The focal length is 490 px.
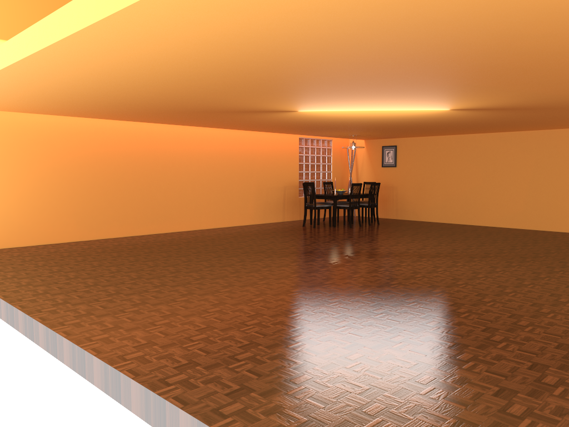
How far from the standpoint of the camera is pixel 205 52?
9.88ft

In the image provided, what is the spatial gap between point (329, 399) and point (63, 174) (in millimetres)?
5897

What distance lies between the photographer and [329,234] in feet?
26.0

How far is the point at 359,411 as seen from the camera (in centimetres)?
203

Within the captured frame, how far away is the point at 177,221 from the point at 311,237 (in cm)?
230

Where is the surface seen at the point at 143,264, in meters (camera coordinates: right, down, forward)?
(-1.51, 0.55, 5.27)

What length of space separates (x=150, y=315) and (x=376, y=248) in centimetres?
369

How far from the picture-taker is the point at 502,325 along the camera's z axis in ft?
10.5

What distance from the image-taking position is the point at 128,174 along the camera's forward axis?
24.7 feet

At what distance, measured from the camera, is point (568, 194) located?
8.15m

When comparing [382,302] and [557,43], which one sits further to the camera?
[382,302]

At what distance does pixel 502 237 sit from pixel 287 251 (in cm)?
357

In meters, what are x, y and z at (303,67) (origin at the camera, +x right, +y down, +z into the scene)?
(0.13, -1.02, 3.44)

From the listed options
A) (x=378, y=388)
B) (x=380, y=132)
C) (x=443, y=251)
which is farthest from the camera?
(x=380, y=132)

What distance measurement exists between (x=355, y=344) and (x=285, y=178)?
726 centimetres

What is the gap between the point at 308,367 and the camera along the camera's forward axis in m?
2.49

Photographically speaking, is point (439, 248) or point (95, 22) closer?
point (95, 22)

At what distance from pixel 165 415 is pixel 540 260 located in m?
4.85

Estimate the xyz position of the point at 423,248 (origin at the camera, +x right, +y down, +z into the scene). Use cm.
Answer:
(181, 46, 642)

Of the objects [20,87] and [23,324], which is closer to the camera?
[23,324]

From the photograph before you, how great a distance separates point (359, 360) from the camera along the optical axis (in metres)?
2.60

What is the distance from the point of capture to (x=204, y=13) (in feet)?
7.44

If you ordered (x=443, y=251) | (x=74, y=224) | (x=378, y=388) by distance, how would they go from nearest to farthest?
(x=378, y=388)
(x=443, y=251)
(x=74, y=224)
